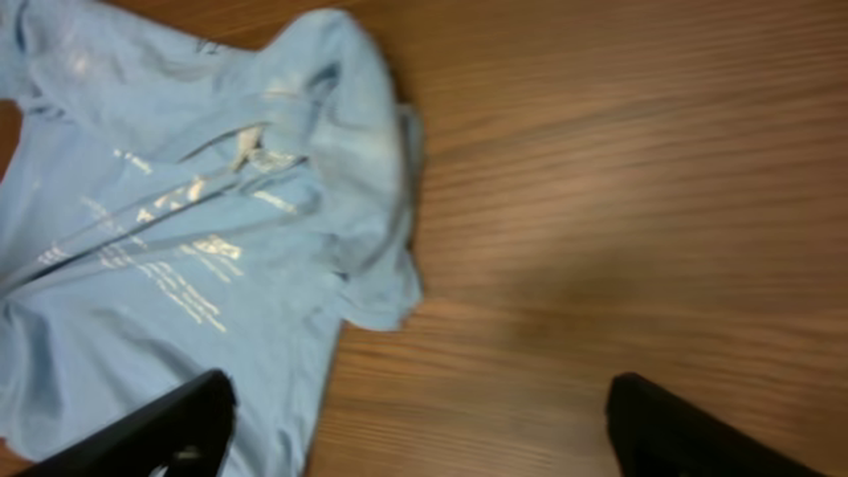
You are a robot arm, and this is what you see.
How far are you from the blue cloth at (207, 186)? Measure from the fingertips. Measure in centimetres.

32 cm in a straight line.

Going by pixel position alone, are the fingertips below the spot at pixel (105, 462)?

No.

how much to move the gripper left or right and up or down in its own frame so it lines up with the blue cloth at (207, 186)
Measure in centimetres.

Move the gripper 18 cm left and 4 cm down.

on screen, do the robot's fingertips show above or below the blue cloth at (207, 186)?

The robot's fingertips appear below the blue cloth at (207, 186) in the 2D image.

